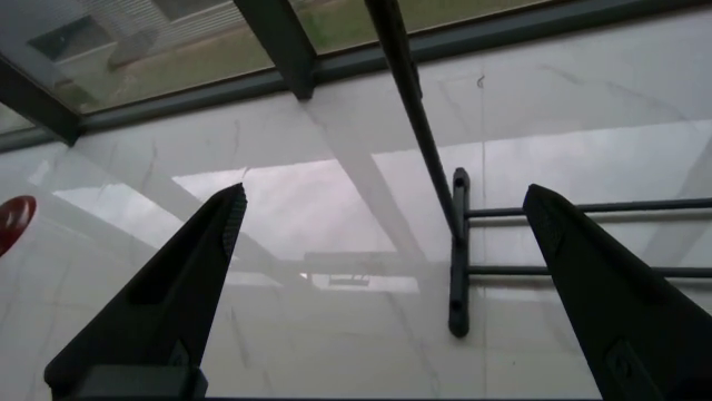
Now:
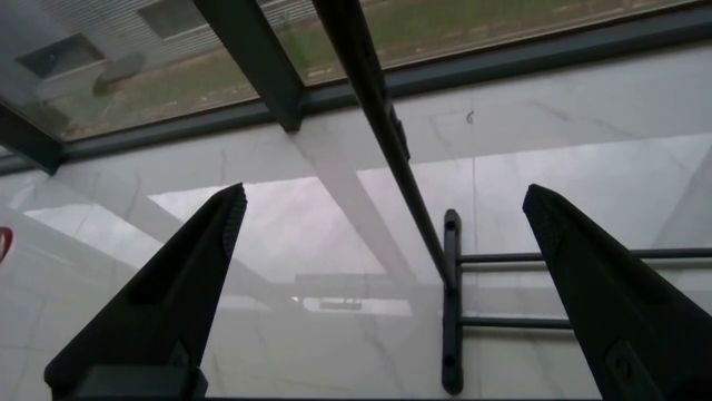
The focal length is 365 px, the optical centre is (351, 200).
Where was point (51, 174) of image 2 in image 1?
[70, 146]
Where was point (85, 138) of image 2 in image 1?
[102, 110]
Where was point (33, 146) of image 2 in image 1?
[53, 118]
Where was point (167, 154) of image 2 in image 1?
[182, 125]
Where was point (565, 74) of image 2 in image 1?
[575, 38]
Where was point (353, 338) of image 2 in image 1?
[364, 289]
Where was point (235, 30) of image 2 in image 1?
out of view
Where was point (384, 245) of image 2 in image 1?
[394, 204]
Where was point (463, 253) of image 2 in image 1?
[471, 208]
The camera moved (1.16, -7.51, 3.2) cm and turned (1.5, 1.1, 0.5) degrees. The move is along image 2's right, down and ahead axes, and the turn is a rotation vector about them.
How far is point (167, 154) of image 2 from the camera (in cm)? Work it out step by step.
In image 1: (182, 125)
Lens distortion: small
Corrected for the turn = (182, 125) rotated by (-1.5, -1.1, -0.5) degrees = (174, 136)
Shift in y = 136 - 154 = -18 px
Pixels from centre = 136 - 200 = -64 px
Depth = (focal length · move down - pixels from centre · move ahead) / shift = (365 · (-7.51) - (-64) · 3.2) / (-18) = (-2741.15 - (-204.8)) / (-18) = -2536.35 / (-18) = 140.9 cm
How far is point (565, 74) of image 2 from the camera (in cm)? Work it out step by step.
In image 1: (575, 38)
Lens distortion: small
Corrected for the turn = (575, 38) rotated by (-1.5, -1.1, -0.5) degrees = (562, 49)
Shift in y = 49 - 74 = -25 px
Pixels from centre = 49 - 200 = -151 px
Depth = (focal length · move down - pixels from centre · move ahead) / shift = (365 · (-7.51) - (-151) · 3.2) / (-25) = (-2741.15 - (-483.2)) / (-25) = -2257.95 / (-25) = 90.3 cm
